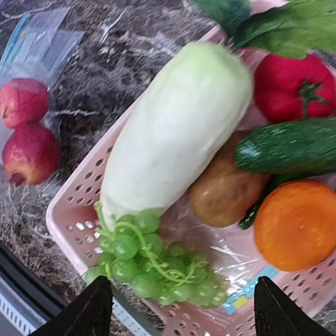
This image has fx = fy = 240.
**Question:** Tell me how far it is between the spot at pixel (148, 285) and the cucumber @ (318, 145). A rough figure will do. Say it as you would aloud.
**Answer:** one hundred fifty-four millimetres

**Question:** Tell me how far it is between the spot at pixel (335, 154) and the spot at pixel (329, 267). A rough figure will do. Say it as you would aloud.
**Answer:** ninety-one millimetres

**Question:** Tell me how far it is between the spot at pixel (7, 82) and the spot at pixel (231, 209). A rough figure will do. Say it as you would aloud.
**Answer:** two hundred eighty-two millimetres

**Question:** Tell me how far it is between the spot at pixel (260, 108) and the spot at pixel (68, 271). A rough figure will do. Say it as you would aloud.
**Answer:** two hundred eighty-eight millimetres

